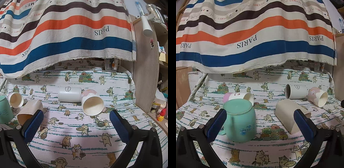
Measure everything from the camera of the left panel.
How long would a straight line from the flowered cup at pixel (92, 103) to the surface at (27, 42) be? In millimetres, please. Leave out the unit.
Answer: 535
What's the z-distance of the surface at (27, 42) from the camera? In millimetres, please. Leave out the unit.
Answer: 363
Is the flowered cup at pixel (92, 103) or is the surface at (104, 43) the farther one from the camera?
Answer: surface at (104, 43)
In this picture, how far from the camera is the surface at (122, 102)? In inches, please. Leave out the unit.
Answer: 17.0
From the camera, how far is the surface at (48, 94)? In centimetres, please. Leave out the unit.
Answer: 43.6
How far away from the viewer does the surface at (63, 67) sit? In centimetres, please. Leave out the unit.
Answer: 52.9
